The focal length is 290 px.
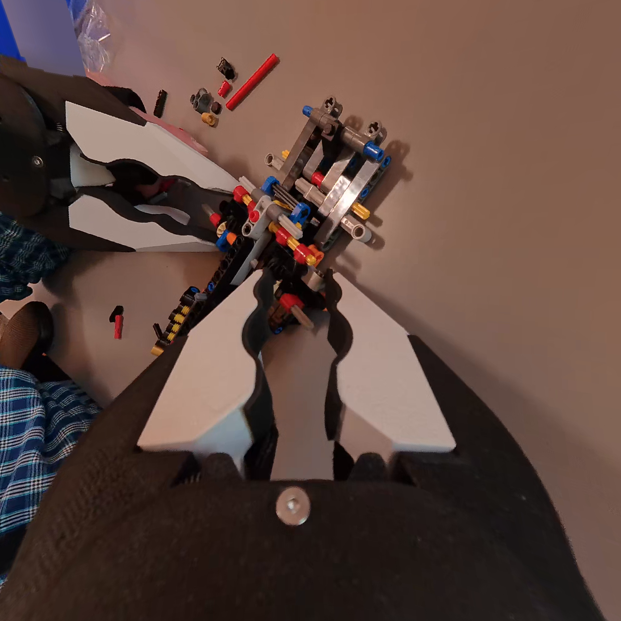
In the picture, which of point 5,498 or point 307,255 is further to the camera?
point 5,498

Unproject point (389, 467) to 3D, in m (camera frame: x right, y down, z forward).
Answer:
(0.017, 0.035, 0.066)

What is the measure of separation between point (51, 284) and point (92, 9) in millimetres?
350

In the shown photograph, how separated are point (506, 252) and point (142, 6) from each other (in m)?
0.413

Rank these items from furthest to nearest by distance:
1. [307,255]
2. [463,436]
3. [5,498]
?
1. [5,498]
2. [307,255]
3. [463,436]

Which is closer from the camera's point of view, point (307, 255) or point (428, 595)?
point (428, 595)

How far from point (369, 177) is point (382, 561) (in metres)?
0.140

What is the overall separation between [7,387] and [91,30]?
416 millimetres

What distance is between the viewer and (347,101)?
0.159 meters

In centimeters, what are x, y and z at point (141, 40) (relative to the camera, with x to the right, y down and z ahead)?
(-17.3, -27.5, 28.1)

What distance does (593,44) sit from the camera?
0.108m

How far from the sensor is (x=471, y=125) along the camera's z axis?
128 mm

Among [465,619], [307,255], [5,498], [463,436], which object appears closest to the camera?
[465,619]

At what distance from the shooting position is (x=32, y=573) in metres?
0.044

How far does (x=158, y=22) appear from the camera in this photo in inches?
10.40

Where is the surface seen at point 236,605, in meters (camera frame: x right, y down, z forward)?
(-0.010, 0.040, 0.040)

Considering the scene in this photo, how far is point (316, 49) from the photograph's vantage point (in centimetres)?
17.0

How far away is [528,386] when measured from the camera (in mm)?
116

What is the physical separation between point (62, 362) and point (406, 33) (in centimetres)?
48.2

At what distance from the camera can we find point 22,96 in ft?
0.453

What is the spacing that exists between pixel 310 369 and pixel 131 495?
120mm

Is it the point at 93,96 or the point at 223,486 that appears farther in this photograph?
the point at 93,96

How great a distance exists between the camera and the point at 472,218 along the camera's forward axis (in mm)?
127
